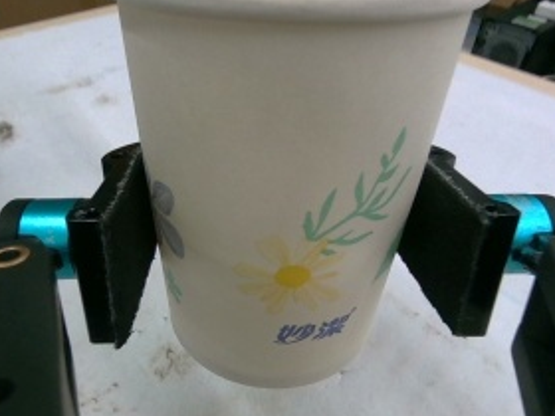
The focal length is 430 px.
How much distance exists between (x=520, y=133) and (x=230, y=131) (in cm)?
28.3

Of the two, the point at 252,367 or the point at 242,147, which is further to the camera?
the point at 252,367

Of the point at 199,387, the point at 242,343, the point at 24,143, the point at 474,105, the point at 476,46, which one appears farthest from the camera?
the point at 476,46

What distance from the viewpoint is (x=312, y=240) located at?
0.074 m

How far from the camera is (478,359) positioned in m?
0.168

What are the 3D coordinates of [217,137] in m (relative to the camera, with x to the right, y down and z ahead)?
(-0.009, -0.010, 0.063)

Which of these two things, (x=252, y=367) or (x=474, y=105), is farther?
(x=474, y=105)

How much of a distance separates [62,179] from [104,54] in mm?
179

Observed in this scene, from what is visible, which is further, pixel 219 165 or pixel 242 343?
pixel 242 343

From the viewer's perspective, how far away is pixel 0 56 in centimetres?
35.4

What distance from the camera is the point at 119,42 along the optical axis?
1.251ft

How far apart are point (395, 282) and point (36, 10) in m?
1.759

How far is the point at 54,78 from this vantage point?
1.069ft

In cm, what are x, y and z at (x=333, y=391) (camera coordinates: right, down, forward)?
(1.9, 6.5, 15.5)

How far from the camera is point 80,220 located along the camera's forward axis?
0.067 metres

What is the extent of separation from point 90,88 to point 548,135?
0.320 m

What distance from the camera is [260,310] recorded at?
0.084 meters

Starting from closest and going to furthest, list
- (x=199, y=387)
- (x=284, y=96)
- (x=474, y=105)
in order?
(x=284, y=96), (x=199, y=387), (x=474, y=105)

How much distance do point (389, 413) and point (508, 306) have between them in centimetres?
7.4

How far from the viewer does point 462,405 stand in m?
0.155

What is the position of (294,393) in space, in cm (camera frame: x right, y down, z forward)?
(0.6, 6.5, 15.4)

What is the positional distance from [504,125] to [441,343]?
0.186 meters

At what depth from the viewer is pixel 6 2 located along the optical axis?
4.640ft
